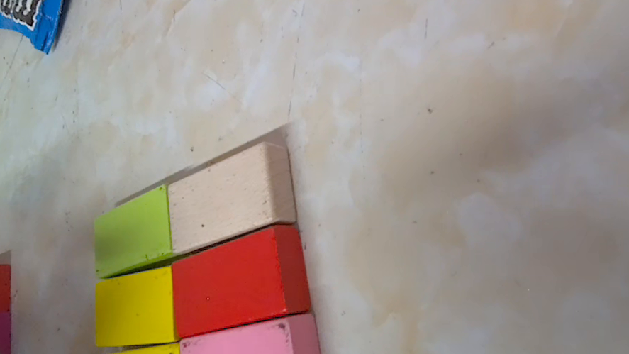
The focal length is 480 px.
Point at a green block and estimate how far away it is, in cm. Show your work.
Location: (133, 242)
Edge pixels: (123, 204), (142, 266)
Span in the image = sqrt((142 - 123)^2 + (266 - 204)^2) = 65 px
Physical span ≈ 3.2 cm
Distance from the camera = focal length * physical span / span in the image = 480 * 3.2 / 65 = 23.6 cm
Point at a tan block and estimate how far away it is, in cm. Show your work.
Location: (232, 197)
Edge pixels: (218, 161), (239, 234)
Span in the image = sqrt((239 - 218)^2 + (234 - 161)^2) = 76 px
Physical span ≈ 3.1 cm
Distance from the camera = focal length * physical span / span in the image = 480 * 3.1 / 76 = 19.6 cm
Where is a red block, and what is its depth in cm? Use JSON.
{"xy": [242, 283], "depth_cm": 18.4}
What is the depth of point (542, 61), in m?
0.14
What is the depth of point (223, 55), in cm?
22.9
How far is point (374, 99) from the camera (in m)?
0.18
